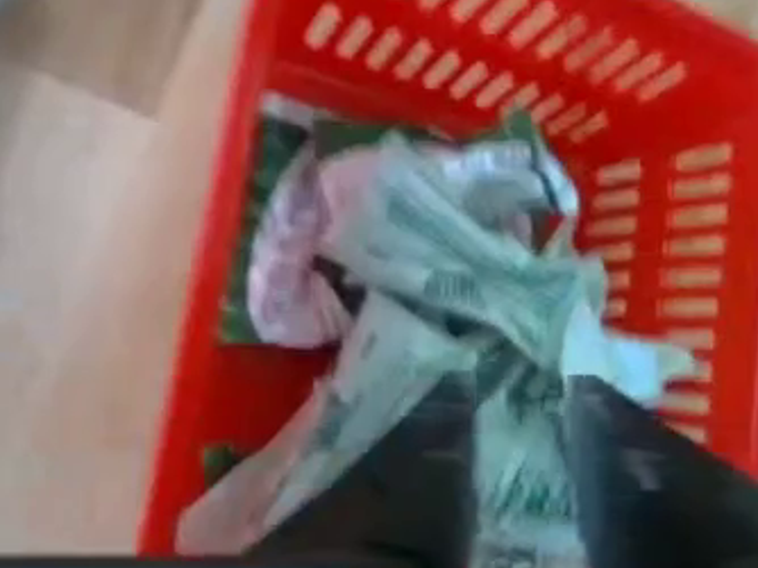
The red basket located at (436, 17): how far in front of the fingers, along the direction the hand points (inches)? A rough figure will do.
2 inches
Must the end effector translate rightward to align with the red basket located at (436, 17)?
no
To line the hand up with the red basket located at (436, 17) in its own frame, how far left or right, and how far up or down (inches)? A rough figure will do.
1 inch left and 2 inches up
